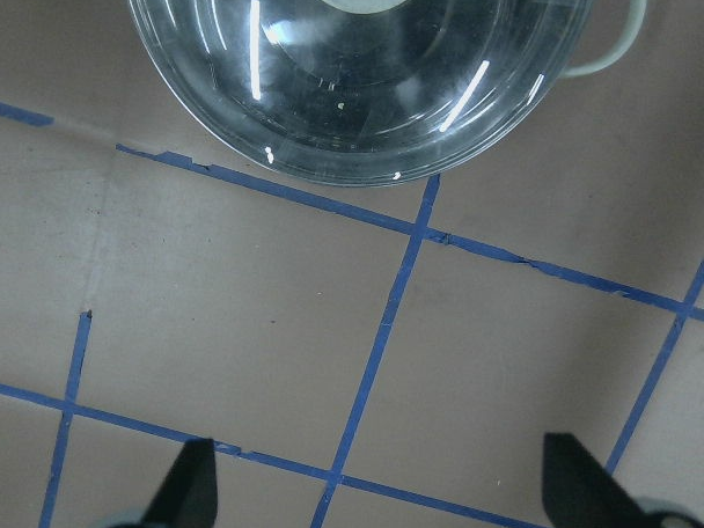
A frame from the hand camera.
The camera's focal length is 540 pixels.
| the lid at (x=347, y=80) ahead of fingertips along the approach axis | 239 mm |
